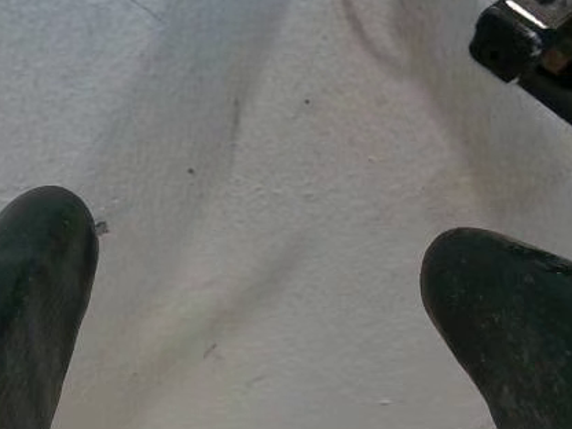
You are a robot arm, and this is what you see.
Q1. Could you estimate how far the spot at pixel (x=330, y=380) is from the camera?
A1. 275 mm

Q2. Order the spot at pixel (x=307, y=10) and the spot at pixel (x=355, y=399) by distance to the camera: which is closest?
A2. The spot at pixel (x=307, y=10)

Q3. What distance is the spot at pixel (x=563, y=344) from the camera at?
A3. 72 mm

